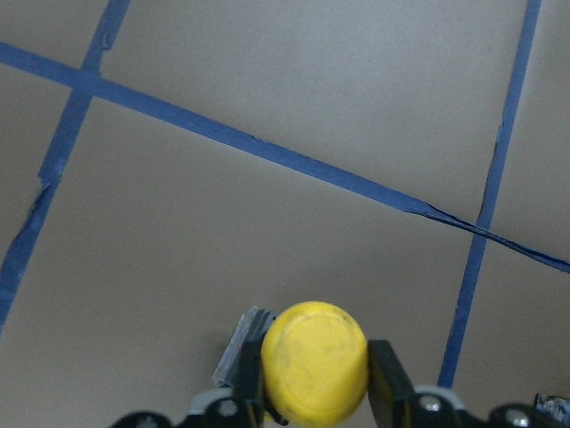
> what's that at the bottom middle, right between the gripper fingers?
a round yellow object
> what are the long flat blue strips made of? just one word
tape
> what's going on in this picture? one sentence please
a dark gripper has a round yellow object between its fingers, above a plain greyish surface marked with lines of blue tape.
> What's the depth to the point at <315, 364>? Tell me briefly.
Around 13.9 cm.
